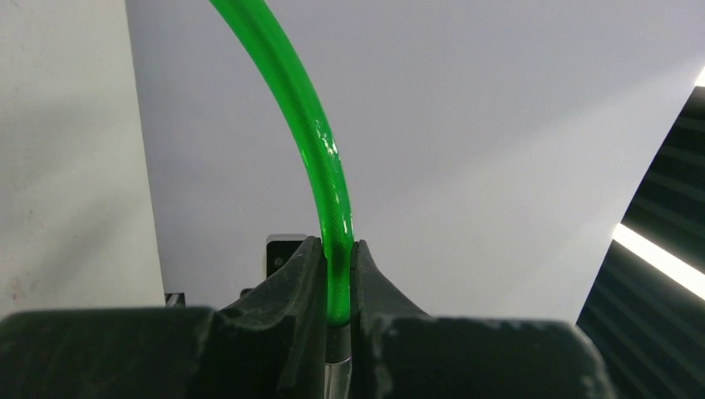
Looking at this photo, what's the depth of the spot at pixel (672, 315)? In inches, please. 77.5
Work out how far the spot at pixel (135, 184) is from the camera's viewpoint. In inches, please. 20.1
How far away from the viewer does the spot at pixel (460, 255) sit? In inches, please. 29.5
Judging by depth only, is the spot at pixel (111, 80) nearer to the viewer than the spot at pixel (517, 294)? Yep
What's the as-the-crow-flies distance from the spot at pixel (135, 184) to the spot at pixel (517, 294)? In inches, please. 31.1
